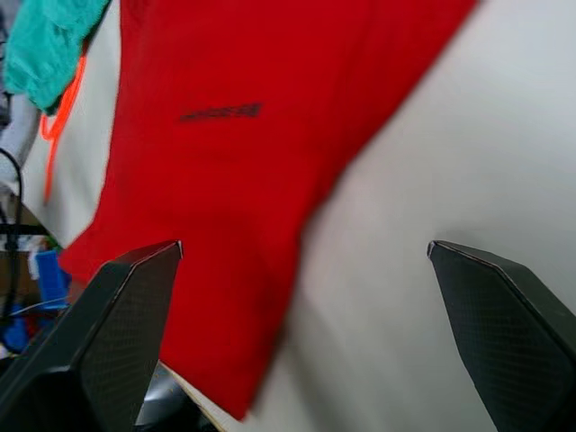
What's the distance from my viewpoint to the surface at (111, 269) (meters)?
0.072 meters

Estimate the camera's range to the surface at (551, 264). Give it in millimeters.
86 millimeters

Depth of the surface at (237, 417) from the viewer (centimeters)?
14.0 centimeters

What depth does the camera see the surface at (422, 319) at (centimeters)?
10.0 centimeters

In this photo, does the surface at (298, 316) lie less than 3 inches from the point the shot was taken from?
No

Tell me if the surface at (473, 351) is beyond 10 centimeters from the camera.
No

